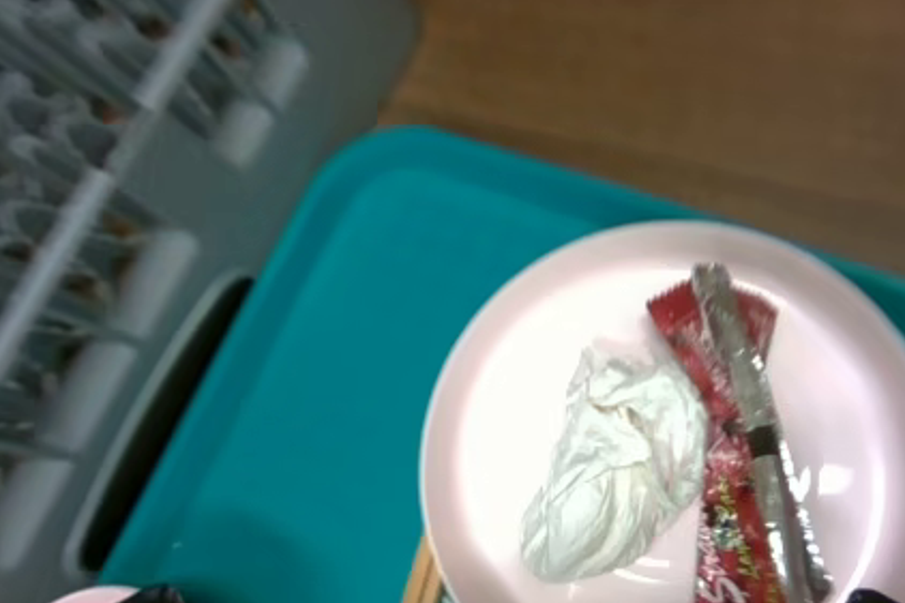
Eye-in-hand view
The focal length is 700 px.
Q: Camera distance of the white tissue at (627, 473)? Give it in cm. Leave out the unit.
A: 25.7
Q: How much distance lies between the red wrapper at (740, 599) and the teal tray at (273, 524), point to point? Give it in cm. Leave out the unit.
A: 20.0
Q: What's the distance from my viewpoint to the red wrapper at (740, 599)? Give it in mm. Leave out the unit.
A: 245
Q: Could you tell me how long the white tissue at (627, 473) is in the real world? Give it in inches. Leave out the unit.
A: 3.7
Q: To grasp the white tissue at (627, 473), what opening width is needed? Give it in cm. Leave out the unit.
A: 5.7
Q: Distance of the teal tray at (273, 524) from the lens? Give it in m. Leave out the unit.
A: 0.312
